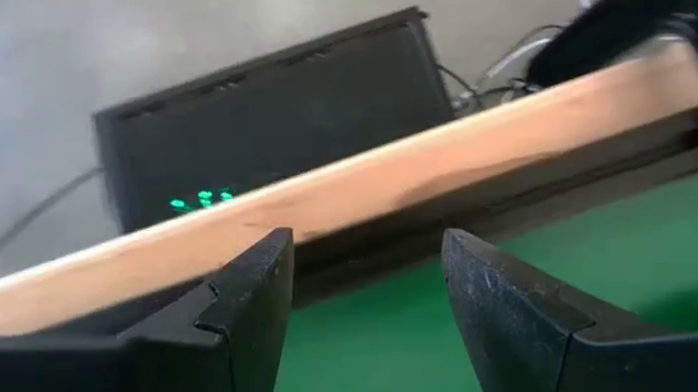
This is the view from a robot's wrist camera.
Prompt: Hey, which is nearer the camera, the surface at (327,359) or the surface at (47,14)?
Response: the surface at (327,359)

Prompt: The surface at (398,51) vs the surface at (612,63), which is nearer the lens?
Response: the surface at (612,63)

Prompt: Please report the distance between the lens and the surface at (106,41).
Response: 104.4 cm

Prompt: How far from the camera would you say the surface at (418,74) is?
Response: 51.1 cm

Prompt: From this vantage point, how far off is the surface at (322,93)?
Response: 52.1 cm

